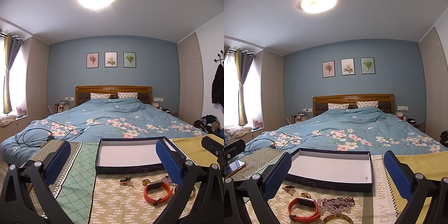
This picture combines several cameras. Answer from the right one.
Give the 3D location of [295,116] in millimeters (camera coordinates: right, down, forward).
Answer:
(-969, 90, 2611)

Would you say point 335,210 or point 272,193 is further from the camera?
point 335,210

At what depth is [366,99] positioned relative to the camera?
2.293m

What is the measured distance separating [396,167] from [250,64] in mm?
3126

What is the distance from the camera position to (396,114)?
2226 mm

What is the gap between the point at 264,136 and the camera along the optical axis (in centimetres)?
97.3

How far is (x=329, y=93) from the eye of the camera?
2.592 meters

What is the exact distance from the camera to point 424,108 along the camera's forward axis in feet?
6.679

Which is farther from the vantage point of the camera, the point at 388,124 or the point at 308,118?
the point at 308,118

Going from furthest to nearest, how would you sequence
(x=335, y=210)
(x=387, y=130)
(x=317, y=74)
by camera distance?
(x=317, y=74) > (x=387, y=130) > (x=335, y=210)

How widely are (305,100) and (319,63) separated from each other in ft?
3.275

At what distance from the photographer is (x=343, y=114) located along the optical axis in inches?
79.32

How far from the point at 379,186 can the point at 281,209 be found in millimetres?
251

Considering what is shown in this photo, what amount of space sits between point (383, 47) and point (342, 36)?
960 mm

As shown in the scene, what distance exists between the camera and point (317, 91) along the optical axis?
2667 millimetres

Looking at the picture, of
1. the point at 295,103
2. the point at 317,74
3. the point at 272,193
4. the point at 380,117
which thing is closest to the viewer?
the point at 272,193

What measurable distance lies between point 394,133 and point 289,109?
2.679 metres

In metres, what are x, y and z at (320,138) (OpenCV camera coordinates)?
(-0.111, 0.186, 0.786)

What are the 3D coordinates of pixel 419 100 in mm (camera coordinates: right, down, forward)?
(1867, -315, 2055)

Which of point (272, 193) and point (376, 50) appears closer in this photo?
point (272, 193)

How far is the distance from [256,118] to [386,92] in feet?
9.973

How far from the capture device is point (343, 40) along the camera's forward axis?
93.91 inches

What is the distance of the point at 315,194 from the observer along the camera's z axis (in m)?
0.225
